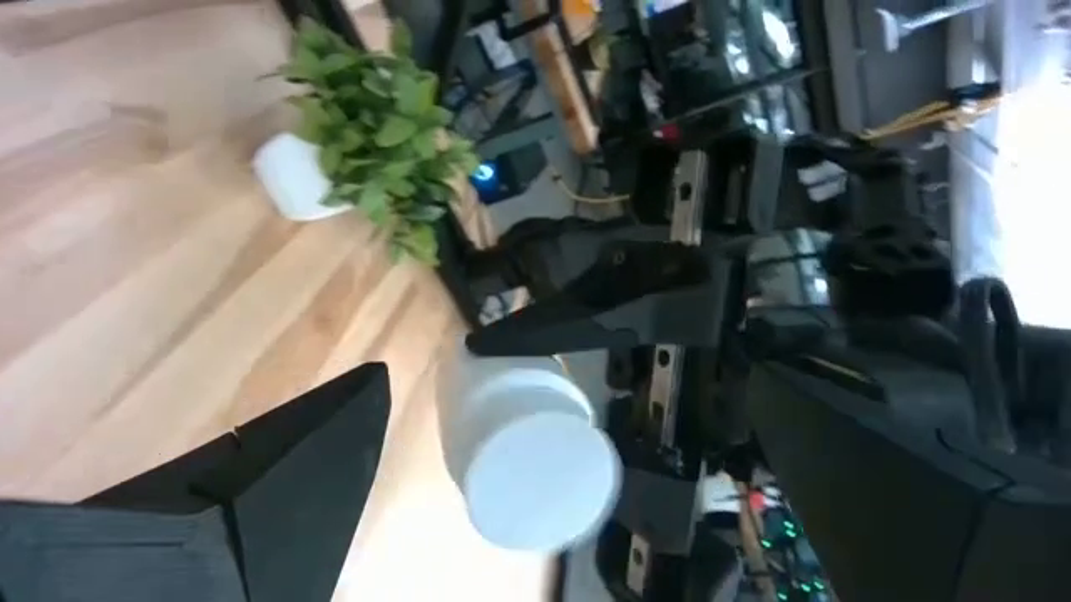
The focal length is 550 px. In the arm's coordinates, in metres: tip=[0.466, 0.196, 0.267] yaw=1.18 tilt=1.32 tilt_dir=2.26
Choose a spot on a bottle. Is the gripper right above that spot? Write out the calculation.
Bottle: at (529, 454)
Spot straight below the gripper: left of the image
Gap right in the image ≈ 0.013 m
Gap up in the image ≈ -0.005 m
Image right, in the arm's axes = (cos(yaw), sin(yaw)) = (cos(1.18), sin(1.18)) = (0.381, 0.925)
Image up, in the arm's axes = (-sin(yaw), cos(yaw)) = (-0.925, 0.381)
Move = gap right × image right + gap up × image up = 0.013 × (0.381, 0.925) + (-0.005) × (-0.925, 0.381) = (0.010, 0.010) m
Goal = tip + move = (0.466, 0.196) + (0.010, 0.010) = (0.476, 0.206) m
Length of the move = √(0.010² + 0.010²) = 0.014 m
Lined up (within 0.02 m)? 0.014 < 0.02, so yes
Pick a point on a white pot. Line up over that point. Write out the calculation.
White pot: at (295, 183)
Spot straight below the gripper: left of the image
Gap right in the image ≈ 0.055 m
Gap up in the image ≈ 0.253 m
Image right, in the arm's axes = (cos(yaw), sin(yaw)) = (cos(1.18), sin(1.18)) = (0.381, 0.925)
Image up, in the arm's axes = (-sin(yaw), cos(yaw)) = (-0.925, 0.381)
Move = gap right × image right + gap up × image up = 0.055 × (0.381, 0.925) + 0.253 × (-0.925, 0.381) = (-0.213, 0.147) m
Goal = tip + move = (0.466, 0.196) + (-0.213, 0.147) = (0.253, 0.343) m
Length of the move = √((-0.213)² + 0.147²) = 0.259 m
Lined up to begin with (within 0.02 m)? 0.259 ≥ 0.02, so no
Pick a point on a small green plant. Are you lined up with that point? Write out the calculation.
Small green plant: at (374, 117)
Spot straight below the gripper: left of the image
Gap right in the image ≈ 0.036 m
Gap up in the image ≈ 0.243 m
Image right, in the arm's axes = (cos(yaw), sin(yaw)) = (cos(1.18), sin(1.18)) = (0.381, 0.925)
Image up, in the arm's axes = (-sin(yaw), cos(yaw)) = (-0.925, 0.381)
Move = gap right × image right + gap up × image up = 0.036 × (0.381, 0.925) + 0.243 × (-0.925, 0.381) = (-0.211, 0.126) m
Goal = tip + move = (0.466, 0.196) + (-0.211, 0.126) = (0.255, 0.322) m
Length of the move = √((-0.211)² + 0.126²) = 0.246 m
Lined up (within 0.02 m)? 0.246 ≥ 0.02, so no
